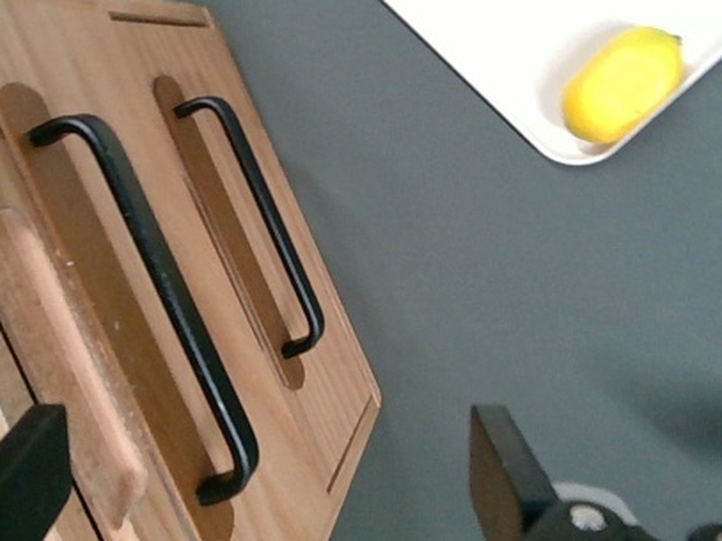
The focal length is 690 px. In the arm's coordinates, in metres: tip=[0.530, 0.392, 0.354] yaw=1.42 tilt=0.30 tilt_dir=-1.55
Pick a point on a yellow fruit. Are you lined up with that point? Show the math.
Yellow fruit: pixel (634, 75)
Going straight down, the gripper lands at: (441, 166)
Offset right in the image ≈ 0.119 m
Offset up in the image ≈ 0.067 m
Image right, in the arm's axes = (cos(yaw), sin(yaw)) = (cos(1.42), sin(1.42)) = (0.150, 0.989)
Image up, in the arm's axes = (-sin(yaw), cos(yaw)) = (-0.989, 0.150)
Move = offset right * image right + offset up * image up = 0.119 * (0.150, 0.989) + 0.067 * (-0.989, 0.150) = (-0.048, 0.128) m
Target = tip + move = (0.530, 0.392) + (-0.048, 0.128) = (0.482, 0.520) m
Length of the move = sqrt((-0.048)^2 + 0.128^2) = 0.137 m
Lined up (within 0.02 m)? 0.137 >= 0.02, so no
